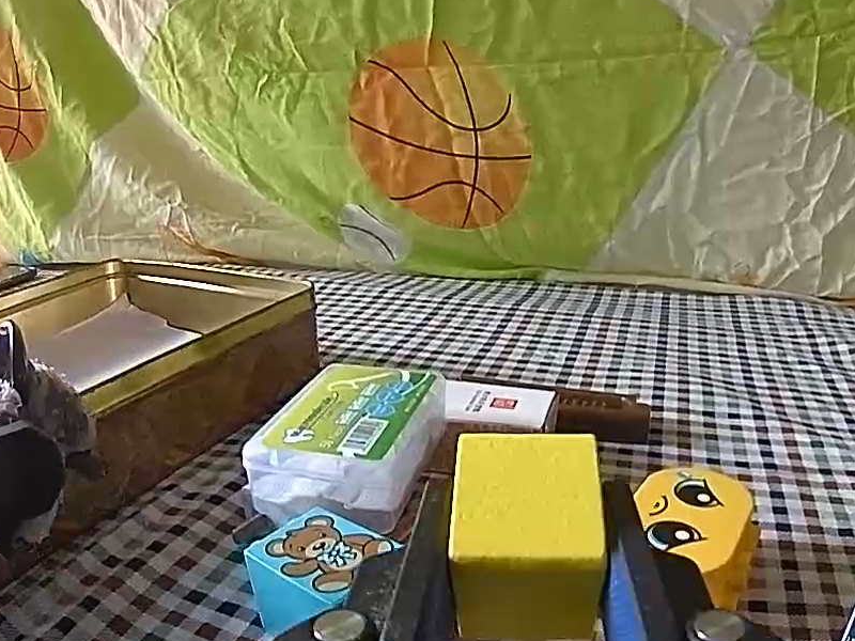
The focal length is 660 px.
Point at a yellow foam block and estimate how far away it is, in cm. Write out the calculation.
Position in the image: (528, 557)
Edge pixels: (450, 537), (604, 537)
Apparent span = 604 − 450 = 154 px
Physical span ≈ 2.4 cm
Depth = focal length × physical span ÷ apparent span = 660 × 2.4 ÷ 154 = 10.3 cm
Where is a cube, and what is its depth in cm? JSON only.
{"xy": [302, 566], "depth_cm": 16.2}
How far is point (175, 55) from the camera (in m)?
0.511
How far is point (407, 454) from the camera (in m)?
0.209
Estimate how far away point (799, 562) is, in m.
0.213
